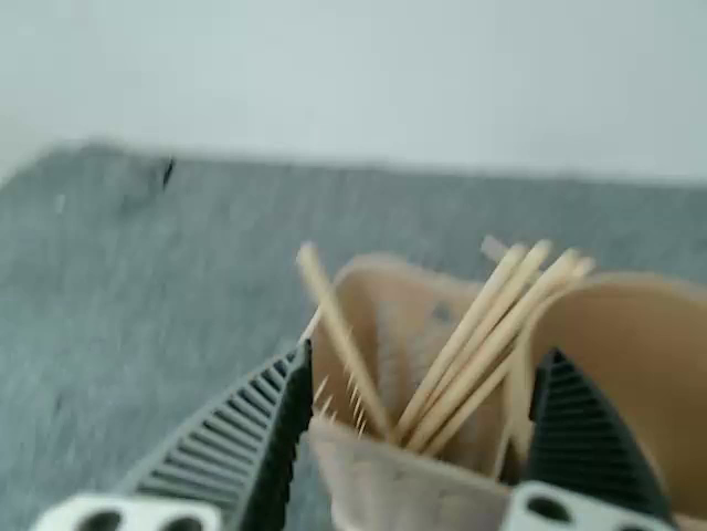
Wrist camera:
Operator: please estimate depth for the point at [579, 408]
Round it.
Robot: The depth is 9 cm.
Operator: Please report the distance between the lens and the point at [604, 482]. Round it.
Robot: I'd estimate 8 cm.
Operator: Depth estimate for the point at [615, 486], please. Round it.
Robot: 7 cm, roughly.
